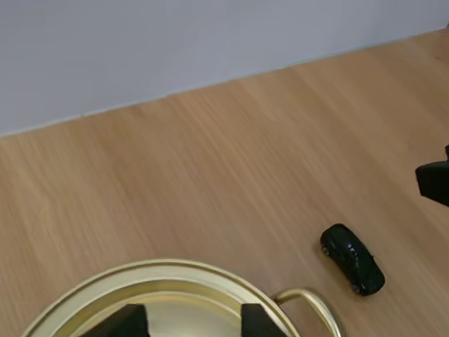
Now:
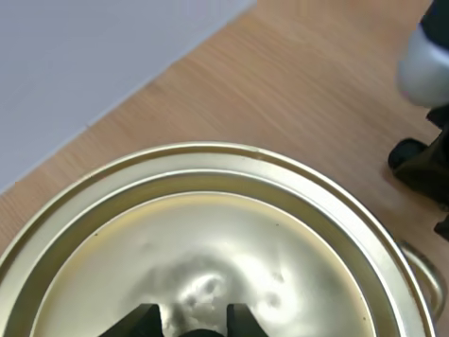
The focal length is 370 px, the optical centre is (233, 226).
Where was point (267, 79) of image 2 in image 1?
[239, 139]
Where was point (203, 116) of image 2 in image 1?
[175, 150]
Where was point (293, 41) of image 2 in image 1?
[269, 118]
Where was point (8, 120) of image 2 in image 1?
out of view
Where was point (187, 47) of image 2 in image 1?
[179, 89]
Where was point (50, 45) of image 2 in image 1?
[61, 38]
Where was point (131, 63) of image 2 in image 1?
[126, 82]
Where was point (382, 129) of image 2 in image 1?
[322, 211]
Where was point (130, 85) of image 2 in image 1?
[118, 100]
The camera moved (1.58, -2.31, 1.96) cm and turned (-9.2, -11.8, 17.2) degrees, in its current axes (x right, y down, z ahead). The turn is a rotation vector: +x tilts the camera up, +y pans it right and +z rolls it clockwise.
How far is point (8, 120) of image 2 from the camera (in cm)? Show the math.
Match in image 1: out of view, so can't triangulate
Estimated depth ≈ 30.5 cm
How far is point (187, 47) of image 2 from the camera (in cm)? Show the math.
Match in image 1: (179, 89)
Lens distortion: small
With the camera's turn undone = (179, 89) rotated by (9.2, 11.8, -17.2) degrees = (204, 33)
Shift in x = 204 - 187 = 17 px
Pixels from centre = 204 - 233 = -29 px
Depth = (focal length · move right - pixels from centre · move ahead) / shift = (370 · 1.58 - (-29) · 1.96) / 17 = (584.6 - (-56.84)) / 17 = 641.44 / 17 = 37.7 cm
